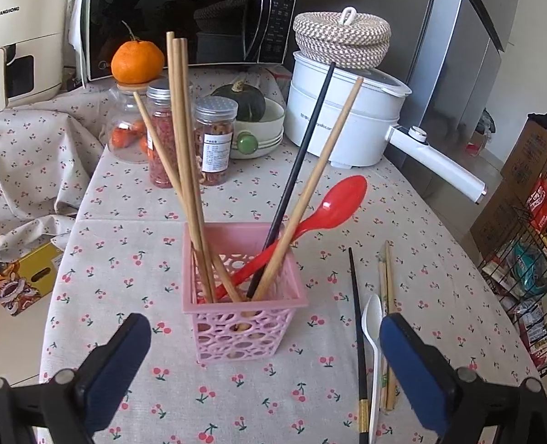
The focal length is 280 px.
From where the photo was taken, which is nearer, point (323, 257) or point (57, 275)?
point (57, 275)

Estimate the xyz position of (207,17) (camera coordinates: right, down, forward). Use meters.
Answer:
(-0.124, -0.409, 0.437)

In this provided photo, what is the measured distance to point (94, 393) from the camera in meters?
0.06

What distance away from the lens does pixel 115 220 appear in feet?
1.03

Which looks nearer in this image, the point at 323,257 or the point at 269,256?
the point at 269,256

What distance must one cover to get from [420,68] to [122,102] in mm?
614

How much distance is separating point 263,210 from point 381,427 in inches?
11.87

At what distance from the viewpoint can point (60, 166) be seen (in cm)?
42.7

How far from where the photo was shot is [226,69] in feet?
1.93

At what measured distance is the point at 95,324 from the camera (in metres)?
0.21

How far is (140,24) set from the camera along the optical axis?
0.37 metres

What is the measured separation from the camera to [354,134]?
1.496 feet

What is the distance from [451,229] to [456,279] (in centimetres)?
82.9

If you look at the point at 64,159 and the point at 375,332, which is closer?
the point at 375,332

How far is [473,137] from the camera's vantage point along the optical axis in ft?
6.48

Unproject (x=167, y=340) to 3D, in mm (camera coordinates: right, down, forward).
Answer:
(-95, 106, 224)

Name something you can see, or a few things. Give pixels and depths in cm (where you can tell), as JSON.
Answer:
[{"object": "air fryer", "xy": [16, 38]}, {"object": "green squash", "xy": [244, 102]}, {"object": "white spoon", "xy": [373, 339]}, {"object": "red spoon", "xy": [322, 216], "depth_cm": 17.9}, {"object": "pink perforated basket", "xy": [242, 319], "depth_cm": 17.3}, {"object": "black chopstick", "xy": [297, 165], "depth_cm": 20.3}]

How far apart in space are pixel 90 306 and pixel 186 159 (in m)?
0.19
